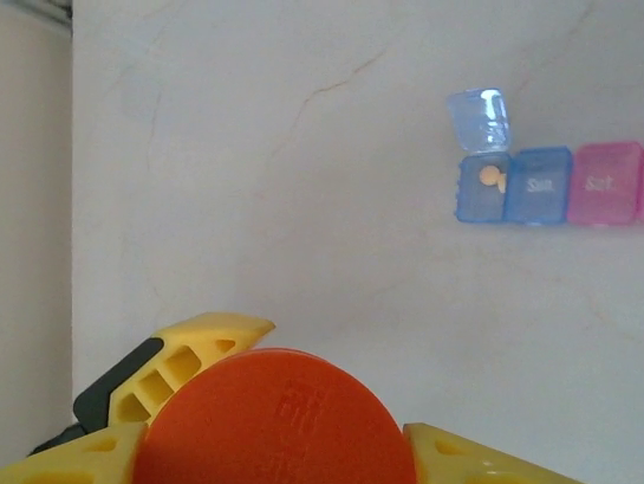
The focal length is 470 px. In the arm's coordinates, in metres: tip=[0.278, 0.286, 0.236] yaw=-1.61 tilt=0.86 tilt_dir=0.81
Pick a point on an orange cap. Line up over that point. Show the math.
Orange cap: pixel (272, 464)
Spot straight below the gripper: (278, 450)
Gap right in the image ~ 0.011 m
Gap up in the image ~ 0.002 m
Image right, in the arm's axes = (cos(yaw), sin(yaw)) = (cos(-1.61), sin(-1.61)) = (-0.039, -0.999)
Image up, in the arm's axes = (-sin(yaw), cos(yaw)) = (0.999, -0.039)
Move = gap right * image right + gap up * image up = 0.011 * (-0.039, -0.999) + 0.002 * (0.999, -0.039) = (0.002, -0.011) m
New position = tip + move = (0.278, 0.286) + (0.002, -0.011) = (0.280, 0.275) m
Length of the move = sqrt(0.002**2 + (-0.011)**2) = 0.011 m
Already lined up (within 0.02 m)? 0.011 < 0.02, so yes
